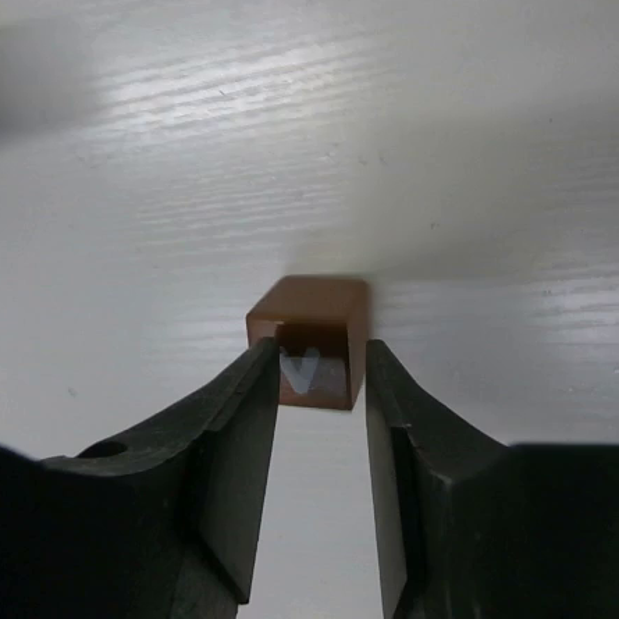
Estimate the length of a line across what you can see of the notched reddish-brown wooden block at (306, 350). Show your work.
Actual size ≈ 3.9 cm
Edges: (303, 405), (311, 277)
Size in the image = √((311 − 303)² + (405 − 277)²) = 128 px
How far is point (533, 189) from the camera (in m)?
0.153
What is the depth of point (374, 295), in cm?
17.4
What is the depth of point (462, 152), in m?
0.152
